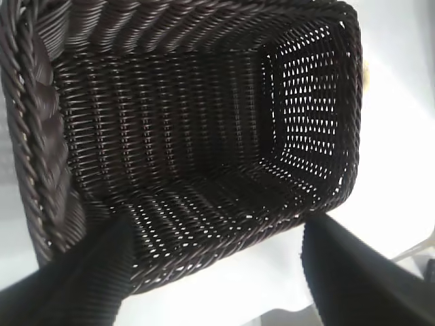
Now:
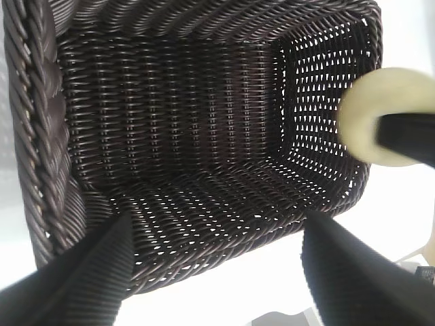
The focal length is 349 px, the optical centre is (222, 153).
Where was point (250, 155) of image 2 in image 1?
[243, 158]
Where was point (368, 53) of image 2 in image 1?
[348, 54]
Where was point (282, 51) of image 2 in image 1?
[268, 56]
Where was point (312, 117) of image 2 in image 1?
[301, 118]
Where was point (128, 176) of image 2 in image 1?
[126, 185]
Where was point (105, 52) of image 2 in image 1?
[98, 71]
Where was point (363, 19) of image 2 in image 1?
[340, 22]
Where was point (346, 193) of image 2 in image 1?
[336, 190]
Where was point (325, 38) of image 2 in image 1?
[307, 42]
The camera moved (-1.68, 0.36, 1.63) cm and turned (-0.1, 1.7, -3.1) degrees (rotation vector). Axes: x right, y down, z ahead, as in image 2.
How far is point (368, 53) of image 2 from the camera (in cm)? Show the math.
In image 1: (348, 54)
Lens distortion: small
Corrected for the turn = (348, 54) rotated by (0.1, -1.7, 3.1) degrees = (342, 61)
Parallax in x = 342 - 368 = -26 px
Pixels from centre = 342 - 222 = 120 px
Depth = (focal length * move right - pixels from centre * move ahead) / parallax = (349 * (-1.68) - 120 * 1.63) / (-26) = (-586.32 - 195.6) / (-26) = -781.92 / (-26) = 30.1 cm
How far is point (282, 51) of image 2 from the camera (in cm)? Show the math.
In image 1: (268, 56)
Lens distortion: small
Corrected for the turn = (268, 56) rotated by (0.1, -1.7, 3.1) degrees = (263, 58)
Parallax in x = 263 - 282 = -19 px
Pixels from centre = 263 - 222 = 41 px
Depth = (focal length * move right - pixels from centre * move ahead) / parallax = (349 * (-1.68) - 41 * 1.63) / (-19) = (-586.32 - 66.83) / (-19) = -653.15 / (-19) = 34.4 cm
